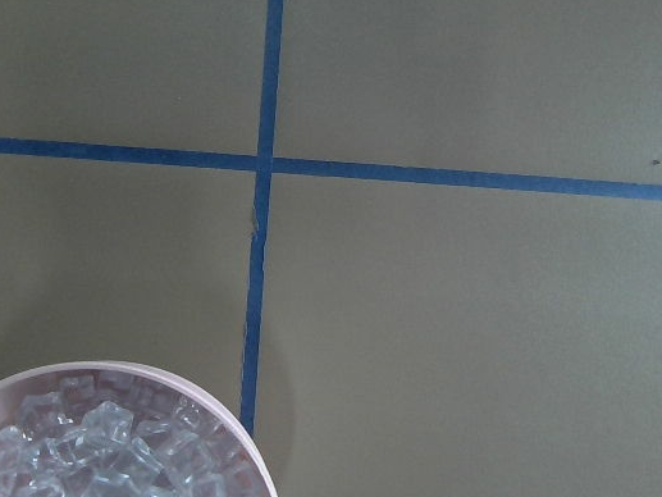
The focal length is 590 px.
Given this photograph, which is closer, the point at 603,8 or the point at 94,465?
the point at 94,465

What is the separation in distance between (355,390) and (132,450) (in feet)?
0.486

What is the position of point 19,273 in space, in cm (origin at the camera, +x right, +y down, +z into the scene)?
(-20.6, 1.6, 38.6)

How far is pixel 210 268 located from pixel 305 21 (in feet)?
0.569

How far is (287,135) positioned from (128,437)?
21.0 cm

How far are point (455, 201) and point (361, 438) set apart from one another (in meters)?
0.173

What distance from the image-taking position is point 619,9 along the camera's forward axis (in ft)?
1.320

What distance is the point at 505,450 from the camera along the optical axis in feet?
1.335

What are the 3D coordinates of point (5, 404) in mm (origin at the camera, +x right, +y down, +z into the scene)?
(-185, 88, 328)

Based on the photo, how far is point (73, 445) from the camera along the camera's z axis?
333mm

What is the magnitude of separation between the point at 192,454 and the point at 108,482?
54mm

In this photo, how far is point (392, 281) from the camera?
0.399 meters

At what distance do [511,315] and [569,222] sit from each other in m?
0.074

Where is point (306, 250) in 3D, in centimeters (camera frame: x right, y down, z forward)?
(-1.6, 0.1, 39.5)

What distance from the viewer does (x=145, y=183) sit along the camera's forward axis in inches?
15.29

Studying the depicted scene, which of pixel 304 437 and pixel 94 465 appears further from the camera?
pixel 304 437

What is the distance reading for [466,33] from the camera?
0.397 meters

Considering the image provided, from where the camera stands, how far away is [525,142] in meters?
0.401

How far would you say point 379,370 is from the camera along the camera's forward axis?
40.0cm

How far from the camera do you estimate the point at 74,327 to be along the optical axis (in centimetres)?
38.8
